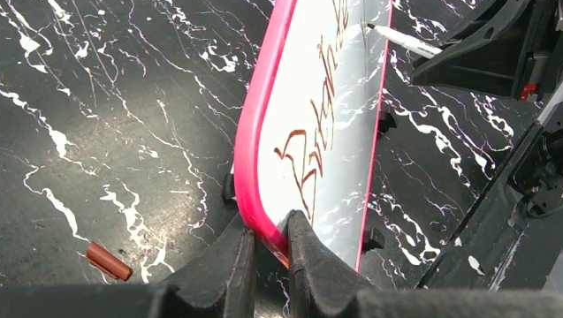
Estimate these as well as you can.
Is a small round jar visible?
No
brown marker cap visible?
Yes
